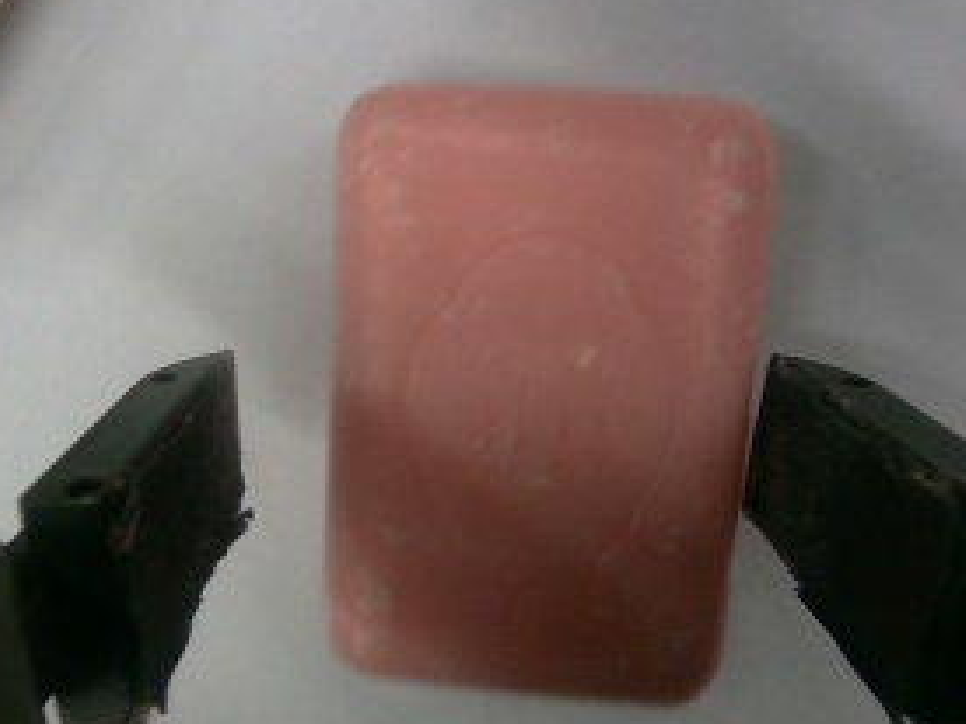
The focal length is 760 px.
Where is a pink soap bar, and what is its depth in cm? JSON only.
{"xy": [558, 211], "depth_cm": 8.8}
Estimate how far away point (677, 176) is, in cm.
8.6
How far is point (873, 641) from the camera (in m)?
0.073
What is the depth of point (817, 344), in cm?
11.6
